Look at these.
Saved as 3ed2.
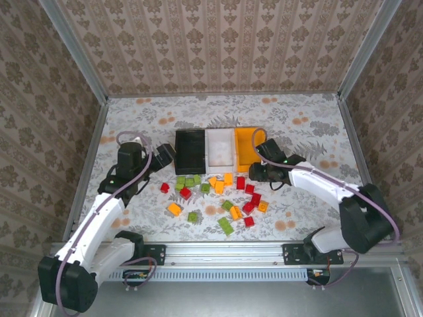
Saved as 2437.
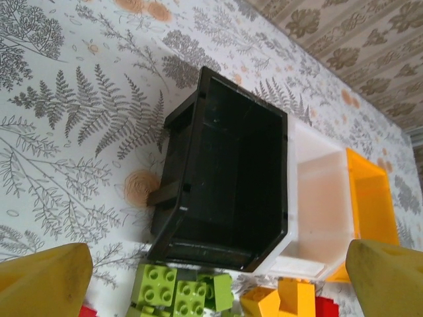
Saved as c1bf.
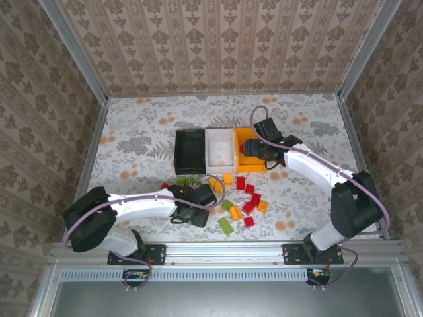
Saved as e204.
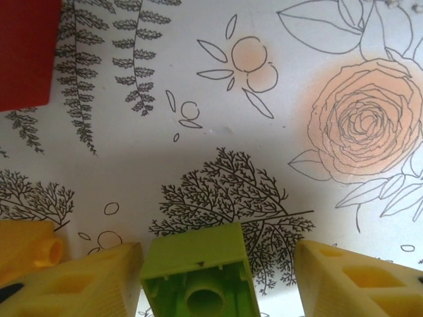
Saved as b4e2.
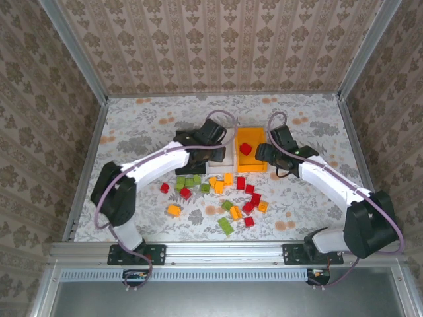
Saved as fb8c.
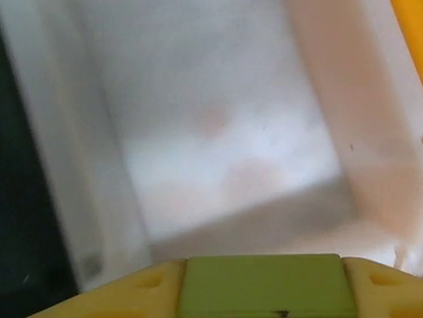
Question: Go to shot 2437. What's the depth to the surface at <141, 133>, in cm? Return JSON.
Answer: {"value_cm": 27.8}

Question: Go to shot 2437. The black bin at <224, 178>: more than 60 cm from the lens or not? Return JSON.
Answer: {"value": false}

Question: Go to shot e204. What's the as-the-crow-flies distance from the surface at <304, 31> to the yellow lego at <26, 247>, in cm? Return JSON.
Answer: {"value_cm": 11.0}

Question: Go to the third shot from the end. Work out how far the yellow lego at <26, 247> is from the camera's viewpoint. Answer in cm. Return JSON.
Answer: {"value_cm": 8.3}

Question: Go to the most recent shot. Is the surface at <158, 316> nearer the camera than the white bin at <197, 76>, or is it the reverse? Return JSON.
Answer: {"value": "surface at <158, 316>"}

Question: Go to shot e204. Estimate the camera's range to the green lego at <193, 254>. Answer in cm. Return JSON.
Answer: {"value_cm": 8.0}

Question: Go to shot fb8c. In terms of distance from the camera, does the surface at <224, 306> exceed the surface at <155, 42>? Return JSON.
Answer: {"value": false}

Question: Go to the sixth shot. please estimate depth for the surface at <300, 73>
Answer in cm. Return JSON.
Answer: {"value_cm": 21.2}

